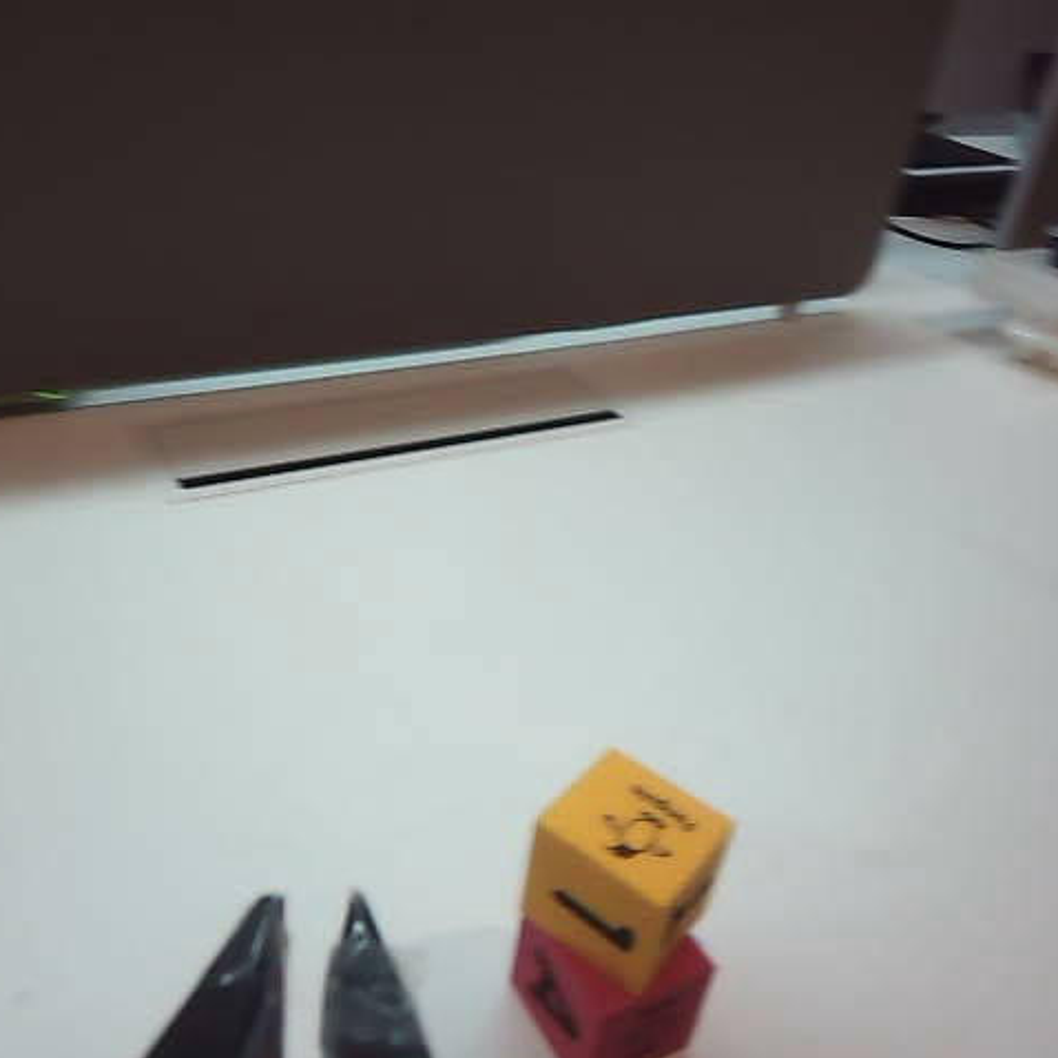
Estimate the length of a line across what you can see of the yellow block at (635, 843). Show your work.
Real size ≈ 6.8 cm
Edge pixels: (565, 944), (675, 786)
Size in pixels = √((675 - 565)² + (944 - 786)²) = 193 px
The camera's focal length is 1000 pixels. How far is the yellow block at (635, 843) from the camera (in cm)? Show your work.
Depth = focal length · real size / size in pixels = 1000 · 6.8 / 193 = 35.2 cm
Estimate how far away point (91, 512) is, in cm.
65.0
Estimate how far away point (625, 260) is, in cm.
88.8
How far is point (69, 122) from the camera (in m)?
0.631
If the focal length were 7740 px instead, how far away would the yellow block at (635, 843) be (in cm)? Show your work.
Depth = focal length · real size / size in pixels = 7740 · 6.8 / 193 = 272.7 cm
